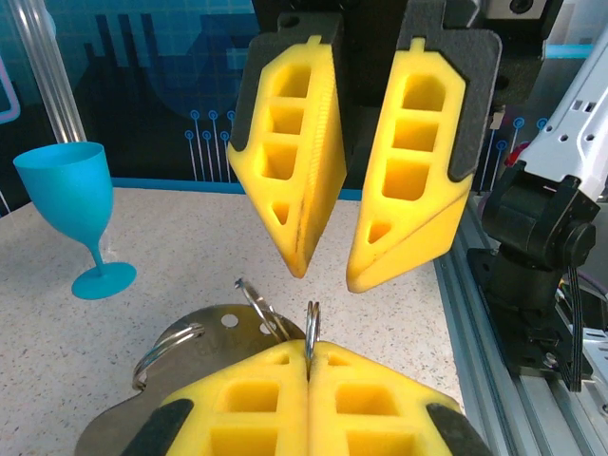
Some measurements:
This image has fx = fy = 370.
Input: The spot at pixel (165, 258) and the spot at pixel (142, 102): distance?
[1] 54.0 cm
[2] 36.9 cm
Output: 2
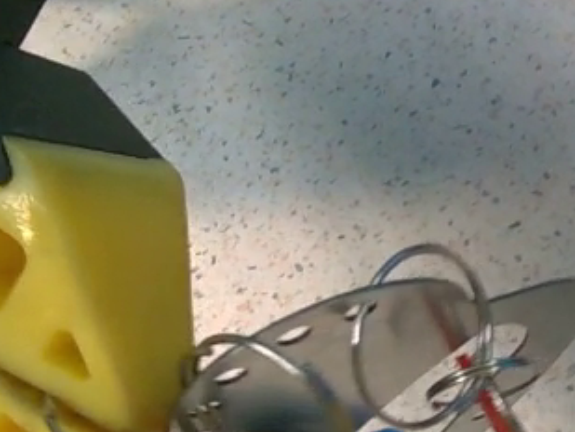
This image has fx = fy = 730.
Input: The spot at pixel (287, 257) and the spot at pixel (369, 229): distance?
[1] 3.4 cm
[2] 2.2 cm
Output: 1
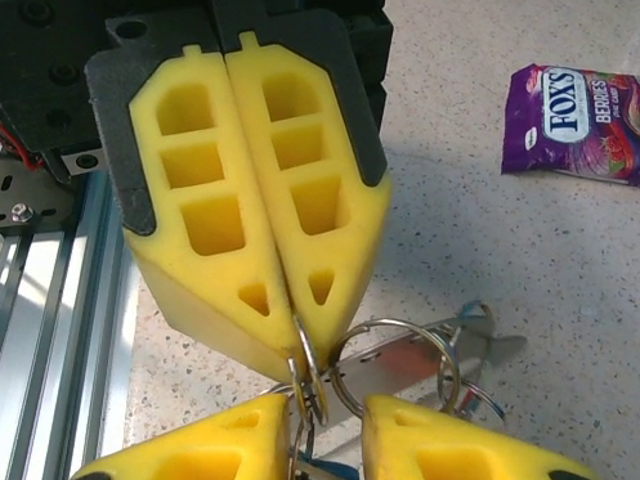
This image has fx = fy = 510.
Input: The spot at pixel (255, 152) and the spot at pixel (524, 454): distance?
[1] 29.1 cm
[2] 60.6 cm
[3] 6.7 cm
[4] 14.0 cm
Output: 3
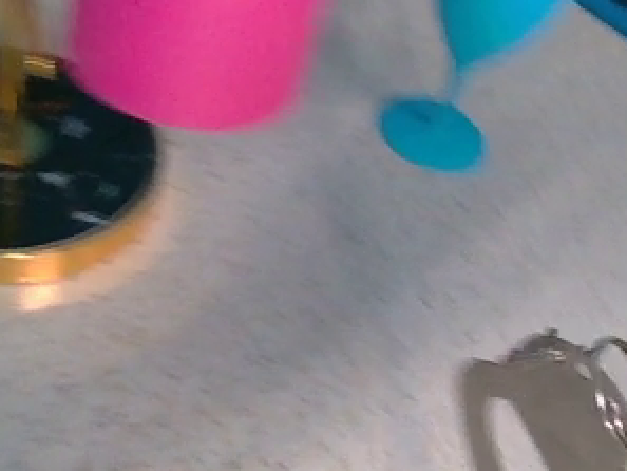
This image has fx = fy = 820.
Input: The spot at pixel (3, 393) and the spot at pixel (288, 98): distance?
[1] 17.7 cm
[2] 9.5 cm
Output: 1
